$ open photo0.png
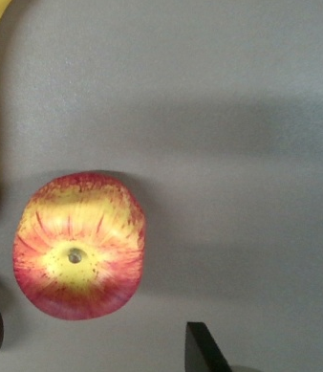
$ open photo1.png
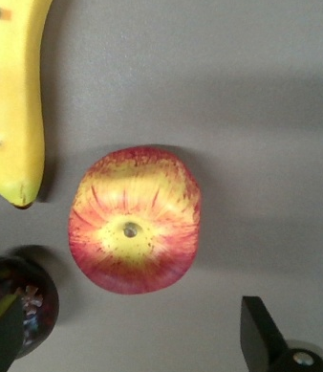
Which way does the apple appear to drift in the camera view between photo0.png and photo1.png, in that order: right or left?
right
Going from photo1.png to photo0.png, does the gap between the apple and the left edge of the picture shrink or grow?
shrink
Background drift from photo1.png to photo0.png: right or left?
left
